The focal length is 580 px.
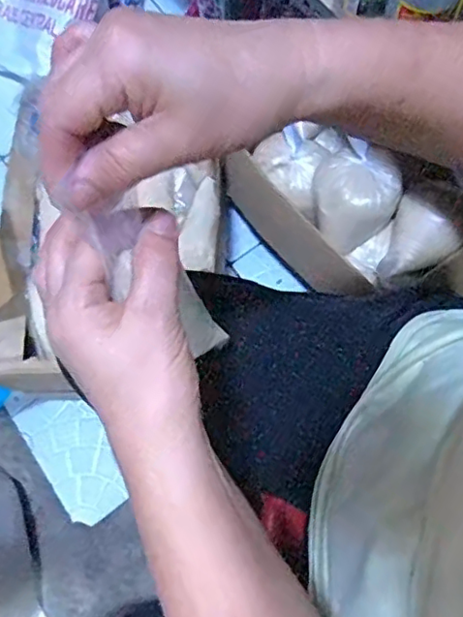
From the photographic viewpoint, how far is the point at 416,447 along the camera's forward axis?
359 millimetres

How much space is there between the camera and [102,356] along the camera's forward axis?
0.269 metres

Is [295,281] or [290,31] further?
[295,281]

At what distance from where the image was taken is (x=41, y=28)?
98.0 cm

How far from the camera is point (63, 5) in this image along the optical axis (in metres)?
0.961

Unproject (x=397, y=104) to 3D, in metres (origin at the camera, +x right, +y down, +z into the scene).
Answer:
(0.076, -0.093, 0.259)

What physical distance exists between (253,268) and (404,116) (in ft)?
2.214

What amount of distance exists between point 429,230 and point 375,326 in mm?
233

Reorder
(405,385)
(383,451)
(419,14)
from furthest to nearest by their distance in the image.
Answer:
(419,14), (405,385), (383,451)

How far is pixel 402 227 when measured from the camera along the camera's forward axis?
78.7cm

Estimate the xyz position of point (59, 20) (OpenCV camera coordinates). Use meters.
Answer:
(-0.290, -0.485, 0.961)

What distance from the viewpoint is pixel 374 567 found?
331 mm

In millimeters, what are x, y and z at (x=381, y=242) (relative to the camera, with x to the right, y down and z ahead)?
(202, -89, 779)

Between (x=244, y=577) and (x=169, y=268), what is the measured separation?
14.7 centimetres

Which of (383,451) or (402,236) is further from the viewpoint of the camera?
(402,236)

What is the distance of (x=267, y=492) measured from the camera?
1.673 feet

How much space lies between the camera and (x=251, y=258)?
3.073ft

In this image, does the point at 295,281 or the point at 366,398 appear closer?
the point at 366,398

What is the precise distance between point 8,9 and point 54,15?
109mm

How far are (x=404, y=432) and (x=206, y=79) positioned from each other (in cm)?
25.9

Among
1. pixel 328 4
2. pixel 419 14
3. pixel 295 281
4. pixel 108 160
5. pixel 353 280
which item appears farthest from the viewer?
pixel 295 281

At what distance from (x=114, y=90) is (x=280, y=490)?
388mm

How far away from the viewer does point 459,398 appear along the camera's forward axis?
368 millimetres
